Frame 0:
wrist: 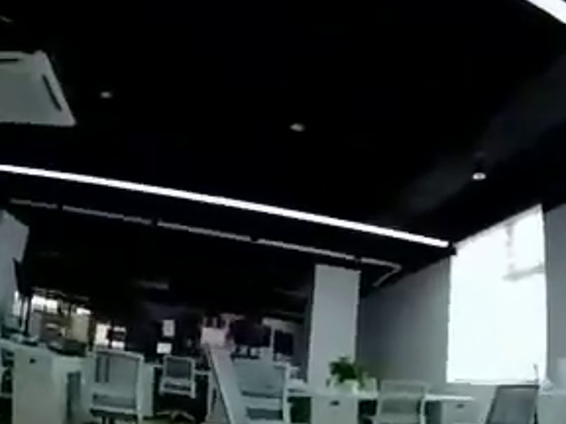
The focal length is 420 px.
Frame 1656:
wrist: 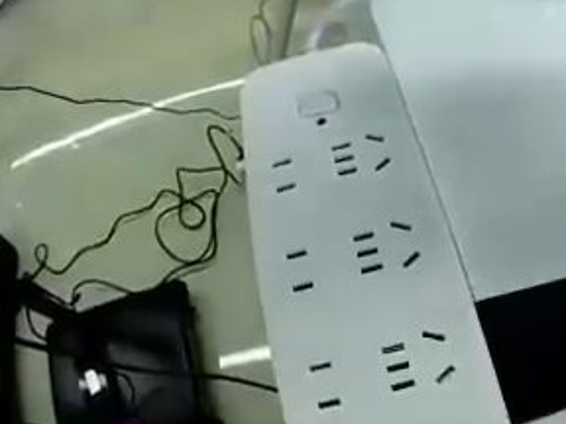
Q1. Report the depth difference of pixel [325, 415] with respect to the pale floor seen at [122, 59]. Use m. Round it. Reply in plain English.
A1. Depth difference is -1.4 m.

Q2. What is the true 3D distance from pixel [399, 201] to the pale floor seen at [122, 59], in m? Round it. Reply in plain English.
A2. 1.7 m

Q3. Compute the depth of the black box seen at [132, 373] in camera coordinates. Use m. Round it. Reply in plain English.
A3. Roughly 0.8 m.

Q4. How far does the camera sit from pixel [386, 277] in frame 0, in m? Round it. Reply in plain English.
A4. 6.6 m, roughly.

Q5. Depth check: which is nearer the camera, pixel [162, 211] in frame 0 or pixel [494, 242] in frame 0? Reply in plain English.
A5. Closer: pixel [494, 242] in frame 0

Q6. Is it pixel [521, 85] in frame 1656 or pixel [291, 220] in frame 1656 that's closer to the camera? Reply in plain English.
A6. Pixel [291, 220] in frame 1656 is nearer the lens.

